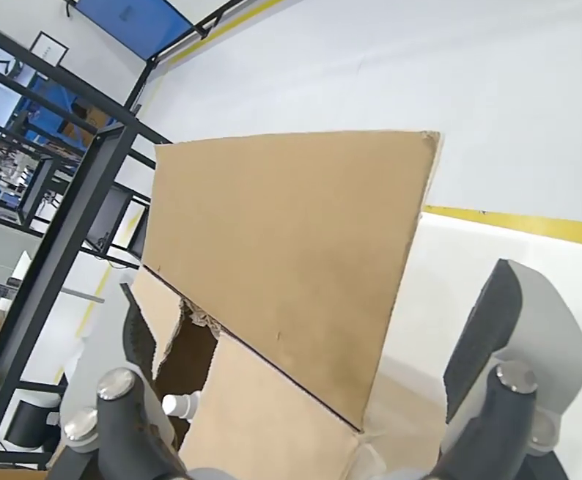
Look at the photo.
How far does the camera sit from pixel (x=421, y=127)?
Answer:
1245 millimeters
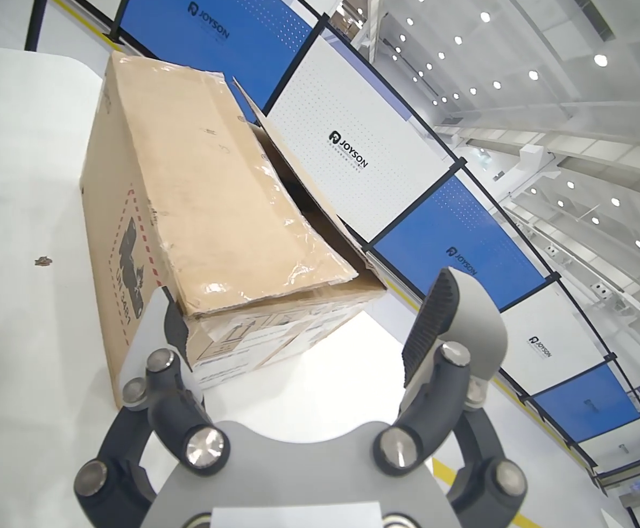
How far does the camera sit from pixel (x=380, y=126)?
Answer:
2135 millimeters
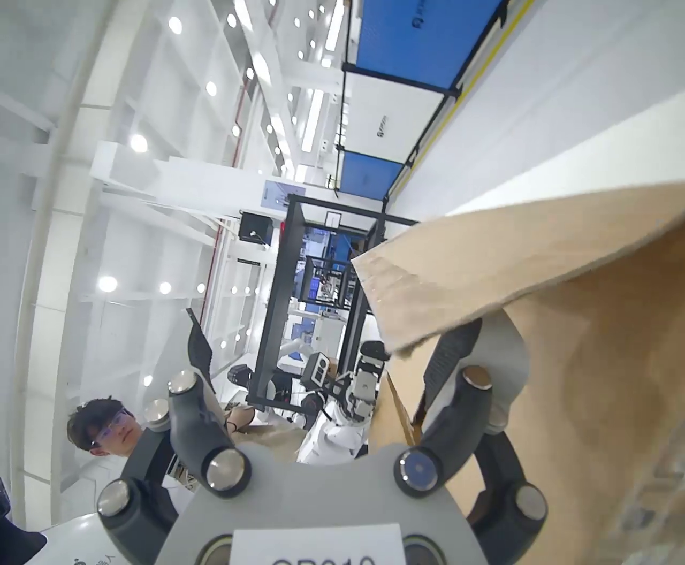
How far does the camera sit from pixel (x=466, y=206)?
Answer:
631 millimeters
